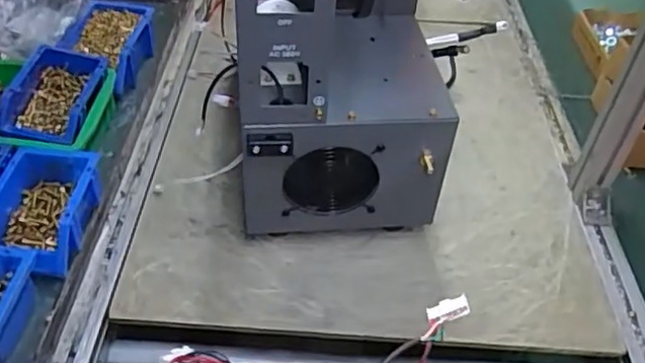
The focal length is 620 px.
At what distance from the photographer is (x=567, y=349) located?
2.434ft

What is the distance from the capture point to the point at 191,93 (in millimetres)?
1031

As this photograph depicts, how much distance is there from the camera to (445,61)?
1079 mm

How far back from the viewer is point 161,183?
0.85 m

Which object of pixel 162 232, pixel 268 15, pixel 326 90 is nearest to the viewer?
pixel 268 15

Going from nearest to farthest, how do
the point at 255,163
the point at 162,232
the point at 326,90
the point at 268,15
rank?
the point at 268,15 → the point at 326,90 → the point at 255,163 → the point at 162,232

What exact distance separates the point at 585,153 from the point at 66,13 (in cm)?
79.4

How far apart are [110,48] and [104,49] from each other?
0.02m

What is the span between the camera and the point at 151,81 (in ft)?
3.32

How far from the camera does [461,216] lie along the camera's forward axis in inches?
34.38

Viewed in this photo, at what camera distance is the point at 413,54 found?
0.79 meters

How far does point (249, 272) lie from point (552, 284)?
1.241ft

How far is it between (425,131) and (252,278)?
0.28 metres

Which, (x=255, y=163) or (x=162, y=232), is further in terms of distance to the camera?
(x=162, y=232)

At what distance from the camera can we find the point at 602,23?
3.929 ft

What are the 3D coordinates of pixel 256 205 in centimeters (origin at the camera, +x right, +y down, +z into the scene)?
(-8.1, 2.7, 75.9)

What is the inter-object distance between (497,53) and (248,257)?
0.65 meters

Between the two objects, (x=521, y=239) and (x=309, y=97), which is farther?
(x=521, y=239)

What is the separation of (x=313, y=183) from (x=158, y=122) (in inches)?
14.24

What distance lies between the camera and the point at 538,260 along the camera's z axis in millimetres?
823

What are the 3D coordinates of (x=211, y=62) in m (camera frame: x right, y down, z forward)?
(-0.194, -0.208, 1.049)

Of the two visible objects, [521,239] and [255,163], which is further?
[521,239]

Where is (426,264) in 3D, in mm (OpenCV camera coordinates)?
(133, 103, 816)
